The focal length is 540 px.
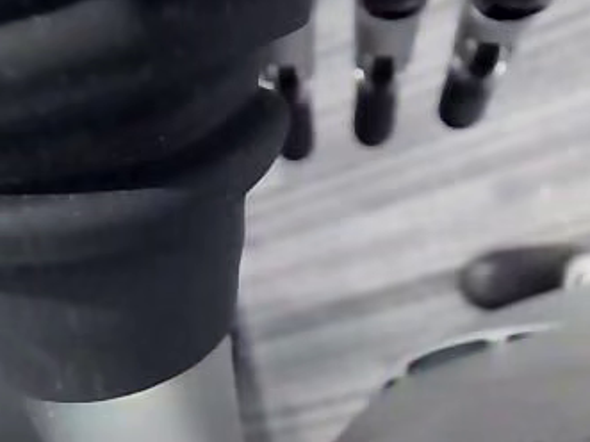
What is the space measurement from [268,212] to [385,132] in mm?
495

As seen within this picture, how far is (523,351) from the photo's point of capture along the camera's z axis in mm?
144

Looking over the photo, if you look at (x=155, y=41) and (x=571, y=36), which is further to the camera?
(x=571, y=36)

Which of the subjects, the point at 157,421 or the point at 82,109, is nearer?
the point at 82,109

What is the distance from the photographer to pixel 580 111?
55.2 centimetres

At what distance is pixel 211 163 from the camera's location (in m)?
0.060

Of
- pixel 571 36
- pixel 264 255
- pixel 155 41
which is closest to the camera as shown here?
pixel 155 41

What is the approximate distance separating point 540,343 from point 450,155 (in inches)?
18.88

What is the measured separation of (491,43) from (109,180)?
0.407 feet

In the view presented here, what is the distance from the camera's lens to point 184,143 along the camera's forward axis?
0.058m

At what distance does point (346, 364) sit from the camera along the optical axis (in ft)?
2.103

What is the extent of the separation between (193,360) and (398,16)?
10.1 centimetres

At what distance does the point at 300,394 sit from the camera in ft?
2.174

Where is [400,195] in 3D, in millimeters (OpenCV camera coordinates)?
(124, -31, 625)

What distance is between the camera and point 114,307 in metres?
0.064

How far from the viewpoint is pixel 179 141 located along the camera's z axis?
0.187 ft

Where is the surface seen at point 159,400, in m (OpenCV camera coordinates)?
(-0.018, 0.024, 0.074)

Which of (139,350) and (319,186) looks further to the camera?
(319,186)

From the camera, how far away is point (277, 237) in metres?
0.686

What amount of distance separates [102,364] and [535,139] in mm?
586

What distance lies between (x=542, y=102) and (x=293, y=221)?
322 millimetres

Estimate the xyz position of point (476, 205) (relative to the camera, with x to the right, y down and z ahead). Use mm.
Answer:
(204, -17, 589)

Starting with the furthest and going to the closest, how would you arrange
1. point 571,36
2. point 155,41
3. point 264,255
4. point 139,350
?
point 264,255 > point 571,36 > point 139,350 > point 155,41
